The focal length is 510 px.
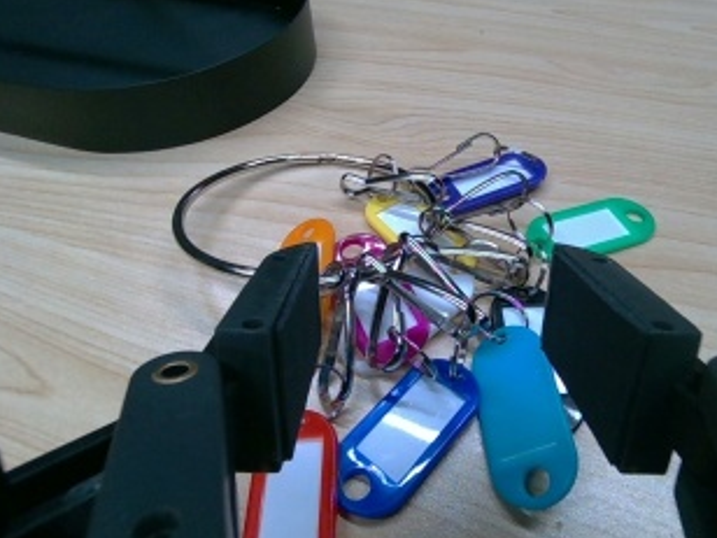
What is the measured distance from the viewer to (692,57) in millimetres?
247

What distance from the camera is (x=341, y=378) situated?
0.450ft

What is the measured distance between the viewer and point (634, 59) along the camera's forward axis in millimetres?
248

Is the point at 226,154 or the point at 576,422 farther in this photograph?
the point at 226,154

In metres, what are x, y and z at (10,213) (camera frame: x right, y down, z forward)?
(-0.134, -0.022, 0.203)

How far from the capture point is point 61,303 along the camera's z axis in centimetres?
17.1

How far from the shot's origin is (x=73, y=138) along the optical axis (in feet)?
0.730

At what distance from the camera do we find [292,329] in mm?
80

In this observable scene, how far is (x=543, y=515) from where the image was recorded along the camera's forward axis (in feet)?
0.382

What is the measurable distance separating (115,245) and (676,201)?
0.206 m

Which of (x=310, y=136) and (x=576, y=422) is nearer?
(x=576, y=422)

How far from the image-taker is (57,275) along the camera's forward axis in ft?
0.588

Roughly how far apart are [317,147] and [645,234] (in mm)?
132

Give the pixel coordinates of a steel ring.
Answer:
[403, 280]

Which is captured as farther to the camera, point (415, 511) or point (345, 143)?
point (345, 143)

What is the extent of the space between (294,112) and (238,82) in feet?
0.096

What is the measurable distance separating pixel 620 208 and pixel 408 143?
88 millimetres

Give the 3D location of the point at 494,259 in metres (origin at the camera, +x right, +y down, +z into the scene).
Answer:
(0.043, -0.003, 0.155)
